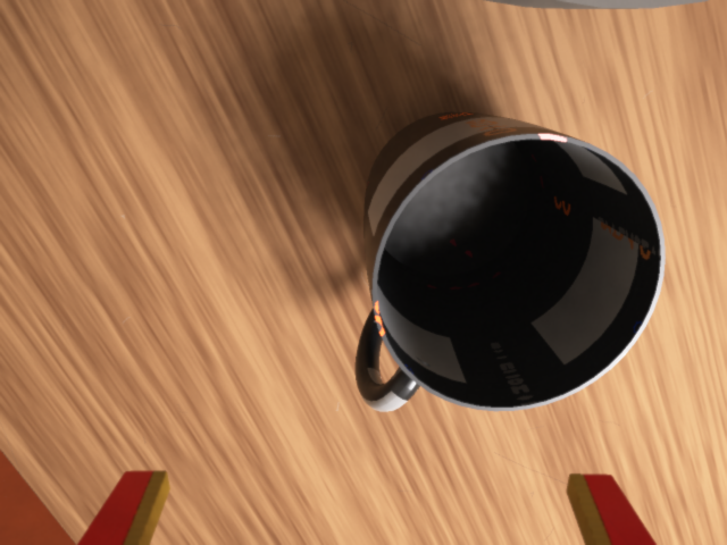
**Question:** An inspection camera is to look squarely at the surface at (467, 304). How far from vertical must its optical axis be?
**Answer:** 84 deg

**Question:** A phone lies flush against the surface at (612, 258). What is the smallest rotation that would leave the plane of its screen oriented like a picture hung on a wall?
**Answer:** 3 deg

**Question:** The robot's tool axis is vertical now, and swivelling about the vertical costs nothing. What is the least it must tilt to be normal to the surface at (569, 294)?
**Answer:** 86 deg

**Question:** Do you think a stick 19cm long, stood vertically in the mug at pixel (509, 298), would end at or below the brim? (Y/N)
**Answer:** N

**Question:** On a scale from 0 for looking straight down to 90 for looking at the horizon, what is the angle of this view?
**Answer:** 22 deg

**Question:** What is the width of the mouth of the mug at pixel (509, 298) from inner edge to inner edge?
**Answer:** 9cm

